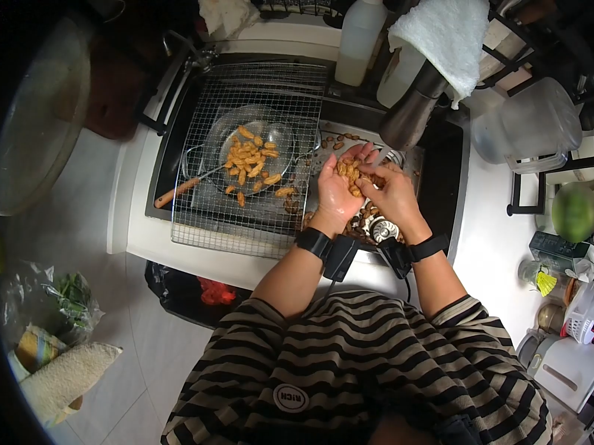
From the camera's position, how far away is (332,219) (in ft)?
1.19

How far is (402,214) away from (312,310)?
0.21 metres

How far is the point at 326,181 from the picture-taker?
0.37m

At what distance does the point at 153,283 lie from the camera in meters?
0.59

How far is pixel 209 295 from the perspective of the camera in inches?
24.15

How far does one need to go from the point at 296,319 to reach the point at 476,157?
1.783ft

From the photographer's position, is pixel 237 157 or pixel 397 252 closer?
pixel 397 252

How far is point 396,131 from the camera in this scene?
0.716 feet

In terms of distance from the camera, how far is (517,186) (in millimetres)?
385

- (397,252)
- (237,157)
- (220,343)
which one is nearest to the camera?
(220,343)

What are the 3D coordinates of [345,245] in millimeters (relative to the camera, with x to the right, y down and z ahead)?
(70, 34, 324)

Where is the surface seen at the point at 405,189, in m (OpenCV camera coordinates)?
(0.163, -0.052, 0.314)

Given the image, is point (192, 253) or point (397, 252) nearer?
point (397, 252)

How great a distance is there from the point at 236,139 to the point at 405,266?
409 mm

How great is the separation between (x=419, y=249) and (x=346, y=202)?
14.2 cm

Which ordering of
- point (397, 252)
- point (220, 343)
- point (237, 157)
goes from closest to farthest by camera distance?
point (220, 343) → point (397, 252) → point (237, 157)

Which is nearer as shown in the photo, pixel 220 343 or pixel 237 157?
pixel 220 343

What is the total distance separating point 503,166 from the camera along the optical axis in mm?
406

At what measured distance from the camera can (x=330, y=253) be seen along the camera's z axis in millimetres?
336

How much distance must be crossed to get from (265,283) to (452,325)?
283 millimetres

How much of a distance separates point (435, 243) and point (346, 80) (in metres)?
0.38

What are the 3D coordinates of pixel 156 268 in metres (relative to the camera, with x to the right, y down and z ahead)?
(-0.429, 0.128, 0.582)

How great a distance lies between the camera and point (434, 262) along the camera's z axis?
0.29 meters
